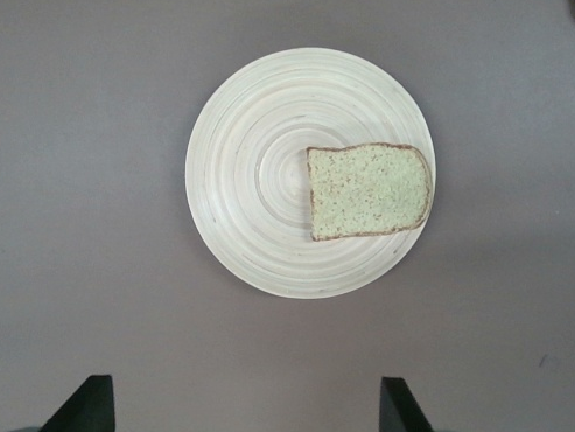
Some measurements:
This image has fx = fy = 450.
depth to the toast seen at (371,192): 0.551 m
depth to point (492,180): 0.586 m
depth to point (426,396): 0.618 m
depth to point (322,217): 0.562 m
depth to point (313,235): 0.568 m
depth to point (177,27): 0.569 m
